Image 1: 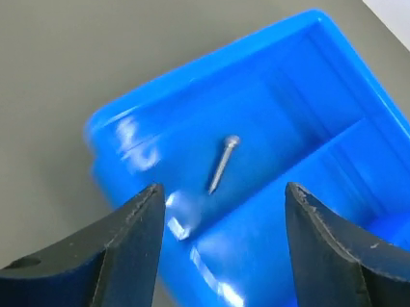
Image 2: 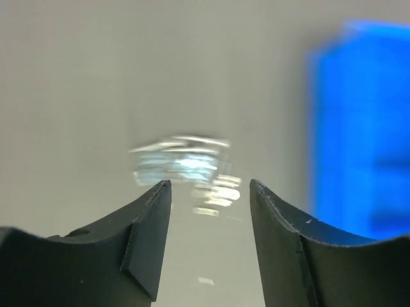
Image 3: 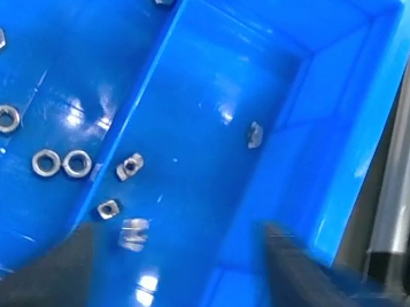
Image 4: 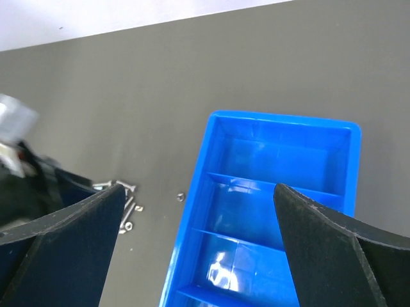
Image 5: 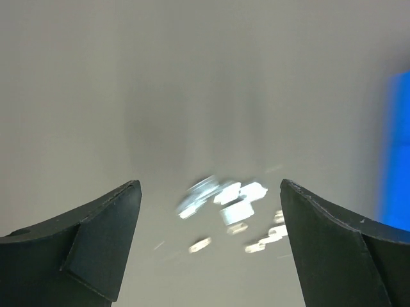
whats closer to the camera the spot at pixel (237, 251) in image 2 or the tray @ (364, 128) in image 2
the tray @ (364, 128) in image 2
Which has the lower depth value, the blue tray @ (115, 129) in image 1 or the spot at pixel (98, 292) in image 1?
the spot at pixel (98, 292) in image 1
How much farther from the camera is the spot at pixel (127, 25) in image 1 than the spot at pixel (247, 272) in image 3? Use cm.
11.3 centimeters
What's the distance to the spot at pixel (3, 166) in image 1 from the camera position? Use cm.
25.9 centimeters
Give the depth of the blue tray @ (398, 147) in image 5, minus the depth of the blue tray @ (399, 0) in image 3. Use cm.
8.7 centimeters
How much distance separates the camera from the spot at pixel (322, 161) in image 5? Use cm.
29.9 centimeters
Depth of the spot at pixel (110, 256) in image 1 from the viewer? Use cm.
8.4 centimeters
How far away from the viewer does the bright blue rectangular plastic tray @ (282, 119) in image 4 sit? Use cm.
33.8 centimeters
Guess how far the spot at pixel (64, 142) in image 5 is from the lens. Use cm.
26.6 centimeters
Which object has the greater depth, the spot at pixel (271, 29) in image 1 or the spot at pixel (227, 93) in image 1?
the spot at pixel (227, 93) in image 1
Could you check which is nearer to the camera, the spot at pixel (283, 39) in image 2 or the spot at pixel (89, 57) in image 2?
the spot at pixel (89, 57) in image 2
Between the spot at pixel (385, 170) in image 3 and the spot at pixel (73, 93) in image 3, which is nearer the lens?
the spot at pixel (73, 93) in image 3
